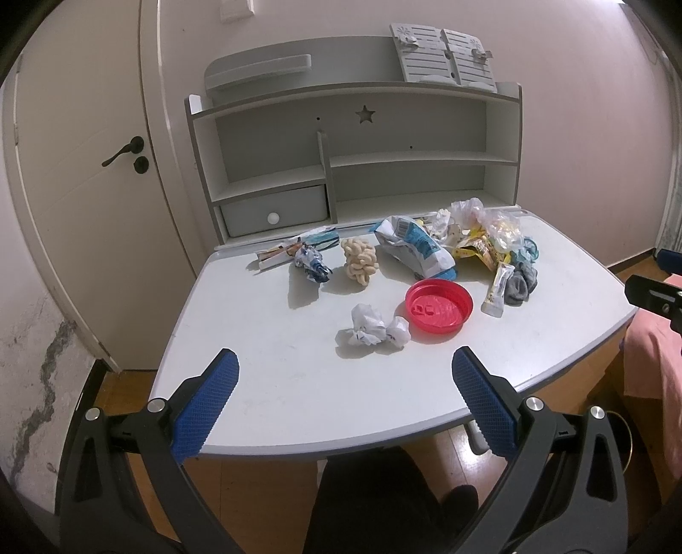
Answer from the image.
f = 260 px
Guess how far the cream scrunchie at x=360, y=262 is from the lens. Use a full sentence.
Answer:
The cream scrunchie at x=360, y=262 is at a depth of 35.0 centimetres.
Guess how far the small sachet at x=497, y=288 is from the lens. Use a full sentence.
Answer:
The small sachet at x=497, y=288 is at a depth of 31.5 centimetres.
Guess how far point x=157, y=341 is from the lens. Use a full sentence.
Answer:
Point x=157, y=341 is at a depth of 89.6 centimetres.
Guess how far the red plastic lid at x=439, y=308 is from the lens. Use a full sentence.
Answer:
The red plastic lid at x=439, y=308 is at a depth of 31.5 centimetres.
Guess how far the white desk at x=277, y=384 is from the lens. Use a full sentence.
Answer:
The white desk at x=277, y=384 is at a depth of 25.1 centimetres.
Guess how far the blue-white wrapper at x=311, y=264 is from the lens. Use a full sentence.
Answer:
The blue-white wrapper at x=311, y=264 is at a depth of 33.6 centimetres.
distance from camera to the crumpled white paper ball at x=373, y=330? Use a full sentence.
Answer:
The camera sees the crumpled white paper ball at x=373, y=330 at a depth of 26.7 centimetres.
